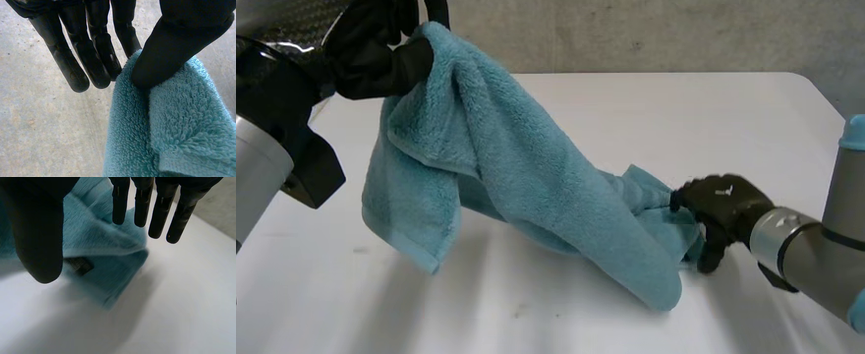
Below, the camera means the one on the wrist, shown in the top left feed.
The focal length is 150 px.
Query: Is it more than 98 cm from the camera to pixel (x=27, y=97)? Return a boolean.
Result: false
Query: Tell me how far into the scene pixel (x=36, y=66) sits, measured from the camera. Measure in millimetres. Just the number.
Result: 686
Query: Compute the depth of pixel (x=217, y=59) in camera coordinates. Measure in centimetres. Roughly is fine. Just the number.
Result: 101
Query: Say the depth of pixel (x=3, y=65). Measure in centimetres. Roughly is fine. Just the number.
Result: 64
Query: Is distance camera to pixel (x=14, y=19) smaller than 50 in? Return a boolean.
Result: true
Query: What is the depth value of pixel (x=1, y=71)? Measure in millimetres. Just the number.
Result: 629
